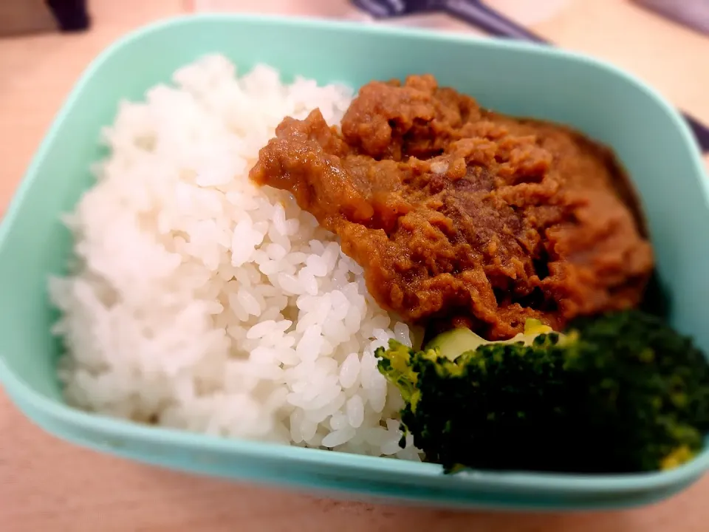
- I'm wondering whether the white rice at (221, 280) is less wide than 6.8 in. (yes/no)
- Yes
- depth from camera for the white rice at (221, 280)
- ~6.7 in
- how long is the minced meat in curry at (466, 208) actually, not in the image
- ~3.7 in
